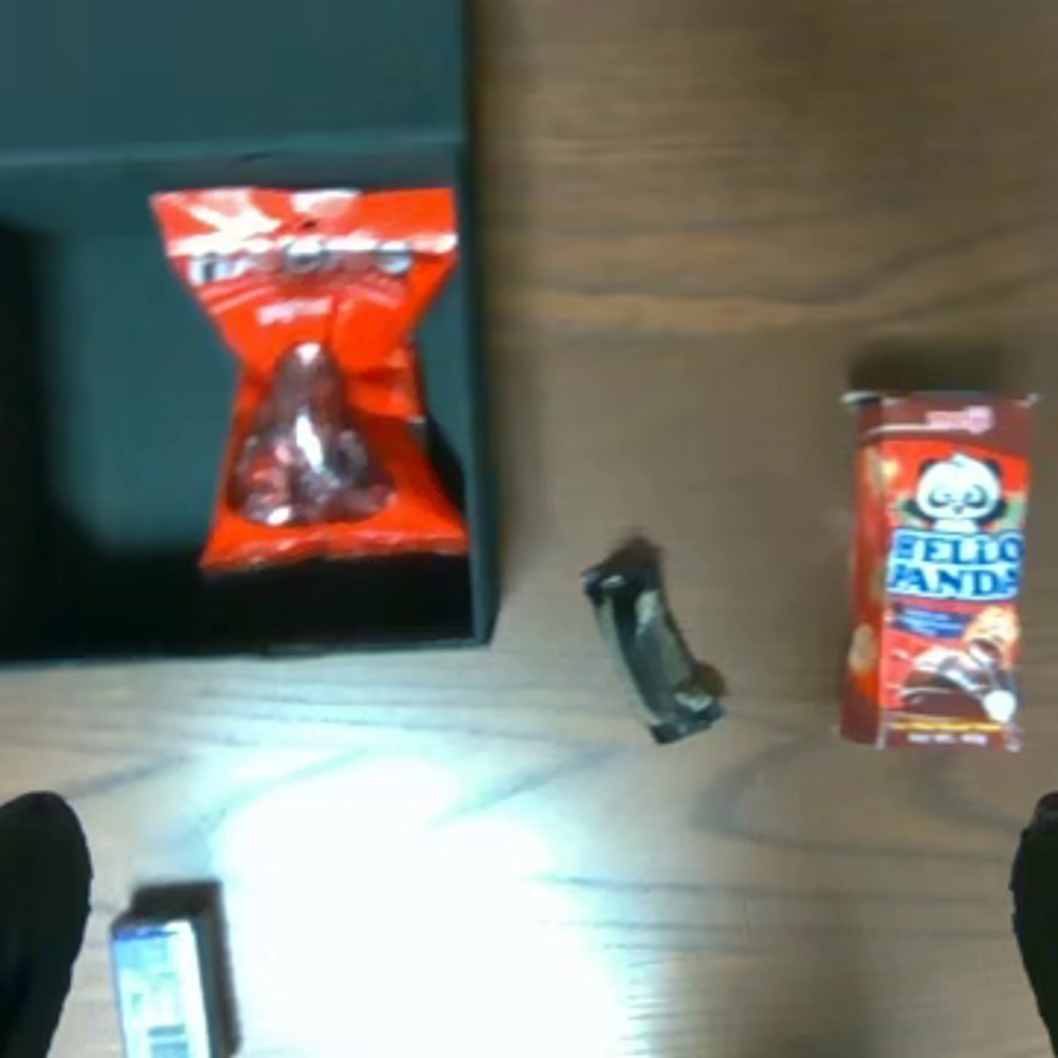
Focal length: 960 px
Need to know how long the Hello Panda box at [944, 468] is before moving on. Round it. -> 14 cm
Tell me the distance from the camera to the Hello Panda box at [944, 468]. Round it. -> 37 cm
